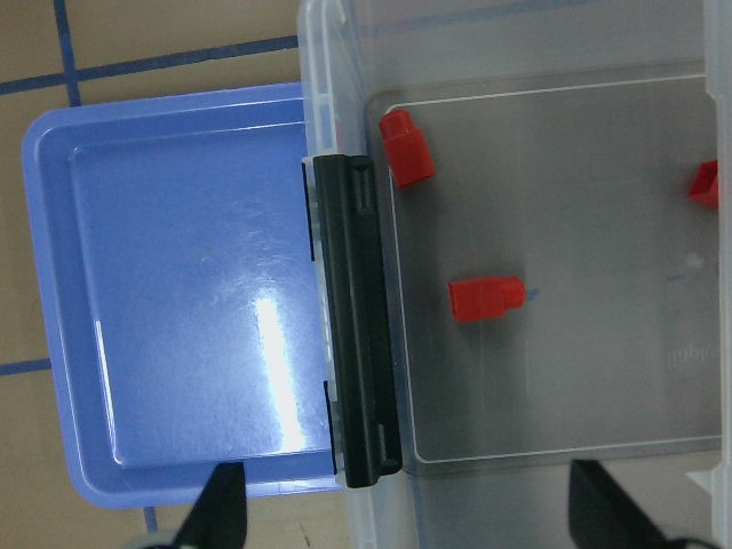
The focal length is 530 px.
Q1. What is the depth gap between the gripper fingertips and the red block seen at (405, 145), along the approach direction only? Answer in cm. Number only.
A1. 26.4

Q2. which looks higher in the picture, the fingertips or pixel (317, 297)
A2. pixel (317, 297)

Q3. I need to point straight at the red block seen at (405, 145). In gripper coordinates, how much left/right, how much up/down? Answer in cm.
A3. right 1.6 and up 13.2

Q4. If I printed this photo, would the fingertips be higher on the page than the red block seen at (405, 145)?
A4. no

